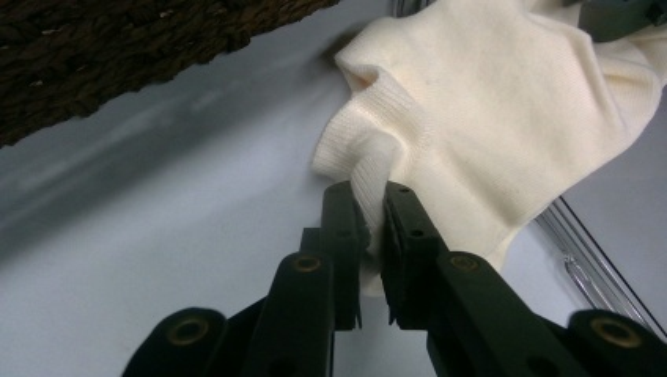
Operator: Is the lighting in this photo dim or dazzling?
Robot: Dim
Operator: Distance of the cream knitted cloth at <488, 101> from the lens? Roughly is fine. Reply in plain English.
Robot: The depth is 106 millimeters.
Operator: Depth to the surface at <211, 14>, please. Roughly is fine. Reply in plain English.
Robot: I'd say 101 millimeters.
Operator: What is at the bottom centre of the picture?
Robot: A black robot gripper
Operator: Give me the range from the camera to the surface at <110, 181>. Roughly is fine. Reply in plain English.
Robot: Somewhere near 104 millimeters.
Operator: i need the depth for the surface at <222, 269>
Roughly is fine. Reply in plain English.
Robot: 104 millimeters from the camera.
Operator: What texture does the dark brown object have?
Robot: A woven, braided texture
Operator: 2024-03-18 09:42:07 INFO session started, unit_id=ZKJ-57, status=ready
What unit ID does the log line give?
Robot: ZKJ-57
